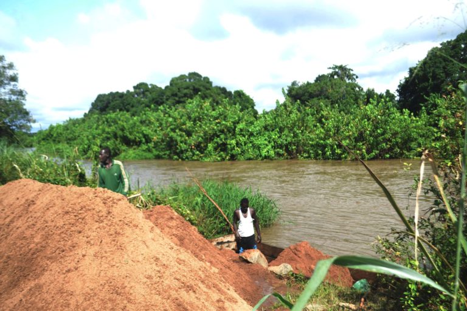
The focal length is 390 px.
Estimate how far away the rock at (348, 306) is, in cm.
438.3
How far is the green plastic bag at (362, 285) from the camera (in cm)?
512.7
